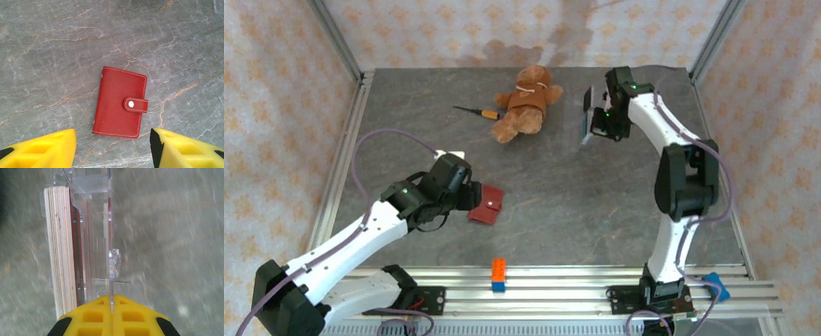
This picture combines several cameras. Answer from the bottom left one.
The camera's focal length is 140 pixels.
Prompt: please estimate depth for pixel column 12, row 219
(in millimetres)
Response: That's 199 millimetres.

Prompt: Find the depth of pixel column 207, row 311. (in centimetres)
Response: 16.3 centimetres.

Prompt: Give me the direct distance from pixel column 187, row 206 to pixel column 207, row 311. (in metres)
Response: 0.126 metres

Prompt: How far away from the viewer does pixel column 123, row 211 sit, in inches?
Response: I'd estimate 6.4 inches.

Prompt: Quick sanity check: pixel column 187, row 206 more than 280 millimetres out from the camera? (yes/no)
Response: No

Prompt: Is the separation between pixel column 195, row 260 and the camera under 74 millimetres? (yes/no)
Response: No

